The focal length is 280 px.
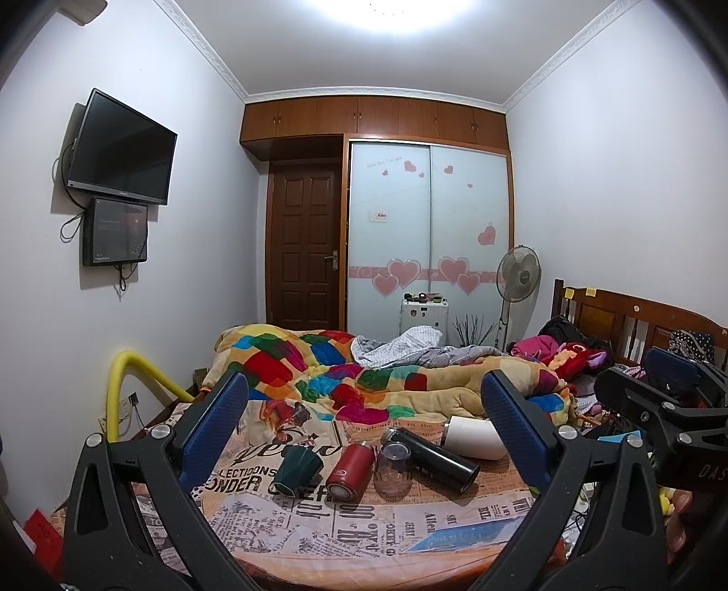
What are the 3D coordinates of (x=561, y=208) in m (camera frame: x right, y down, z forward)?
(1.375, -0.593, 1.545)

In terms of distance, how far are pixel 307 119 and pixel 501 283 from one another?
219.0 cm

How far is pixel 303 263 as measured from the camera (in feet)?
9.938

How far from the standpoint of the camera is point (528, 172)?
193.7 cm

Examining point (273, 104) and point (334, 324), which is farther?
point (334, 324)

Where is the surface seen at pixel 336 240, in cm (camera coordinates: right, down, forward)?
(-31.4, -56.5, 298.3)

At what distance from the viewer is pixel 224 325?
223.5cm

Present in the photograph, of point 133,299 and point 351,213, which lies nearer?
point 133,299

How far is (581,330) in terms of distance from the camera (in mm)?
1292

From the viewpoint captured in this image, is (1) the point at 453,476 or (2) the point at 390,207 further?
(2) the point at 390,207

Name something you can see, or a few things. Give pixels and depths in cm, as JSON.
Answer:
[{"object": "newspaper-print tablecloth", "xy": [409, 523], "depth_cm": 34.1}, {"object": "red metal flask", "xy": [348, 469], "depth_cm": 41.5}, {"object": "black cylindrical flask", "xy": [432, 457], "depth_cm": 44.1}]

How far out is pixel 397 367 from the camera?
1068 millimetres

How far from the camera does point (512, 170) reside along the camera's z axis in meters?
2.226

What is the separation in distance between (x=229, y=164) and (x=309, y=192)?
102.2cm

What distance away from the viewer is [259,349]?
100.0 cm

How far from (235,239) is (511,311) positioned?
2693mm

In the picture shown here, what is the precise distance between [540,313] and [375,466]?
1.986 metres

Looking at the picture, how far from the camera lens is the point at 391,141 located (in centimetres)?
223.2
